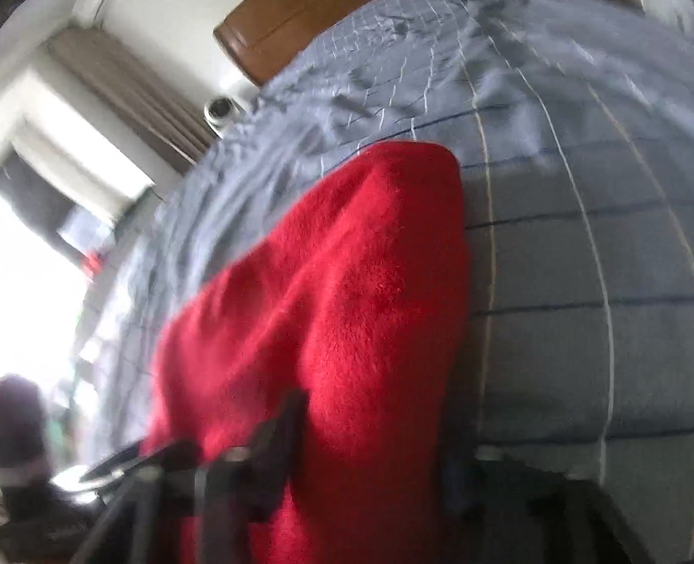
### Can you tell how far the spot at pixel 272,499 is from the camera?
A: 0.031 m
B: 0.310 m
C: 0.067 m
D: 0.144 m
C

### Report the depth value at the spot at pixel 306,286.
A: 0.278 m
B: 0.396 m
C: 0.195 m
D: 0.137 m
D

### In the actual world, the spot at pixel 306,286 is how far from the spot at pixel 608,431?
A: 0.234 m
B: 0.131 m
B

